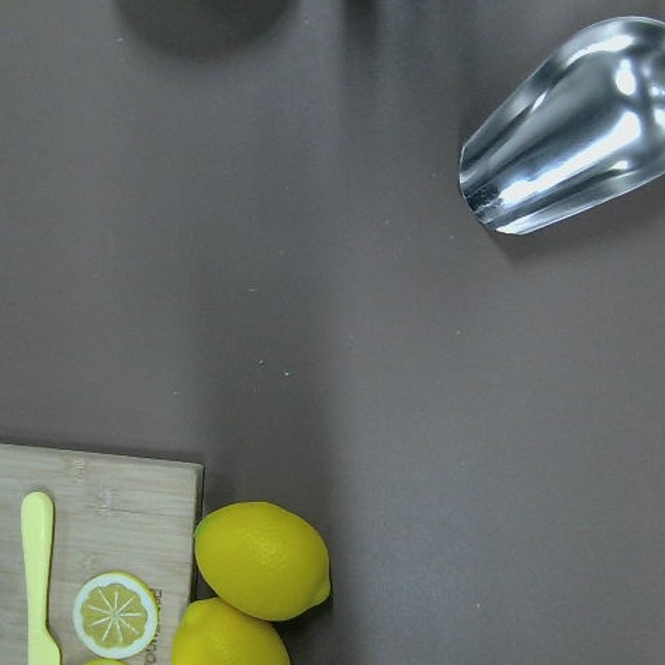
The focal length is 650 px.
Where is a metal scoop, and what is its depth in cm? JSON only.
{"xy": [610, 113], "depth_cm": 39.4}
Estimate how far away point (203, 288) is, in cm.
45.3
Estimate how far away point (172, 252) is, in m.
0.455
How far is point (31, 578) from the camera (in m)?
0.445
